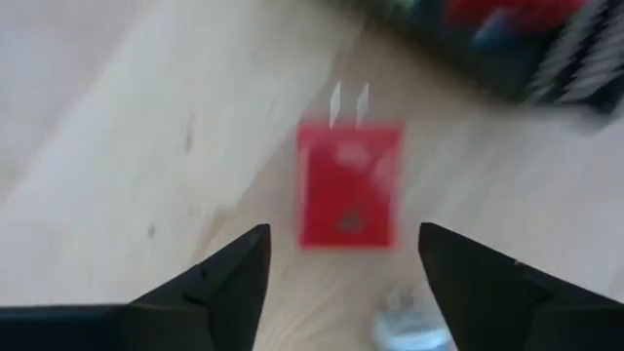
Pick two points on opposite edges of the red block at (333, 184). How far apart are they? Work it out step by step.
Actual span ≈ 4.5 cm
Edges: (298, 184), (397, 184)
Span in pixels = 397 − 298 = 99 px
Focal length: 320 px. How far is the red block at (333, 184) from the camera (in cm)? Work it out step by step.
Depth = focal length × actual span ÷ span in pixels = 320 × 4.5 ÷ 99 = 14.5 cm
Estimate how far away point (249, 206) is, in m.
0.163
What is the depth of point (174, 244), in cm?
16.0
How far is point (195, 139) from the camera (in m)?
0.163
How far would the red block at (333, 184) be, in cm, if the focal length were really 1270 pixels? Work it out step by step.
Depth = focal length × actual span ÷ span in pixels = 1270 × 4.5 ÷ 99 = 57.7 cm
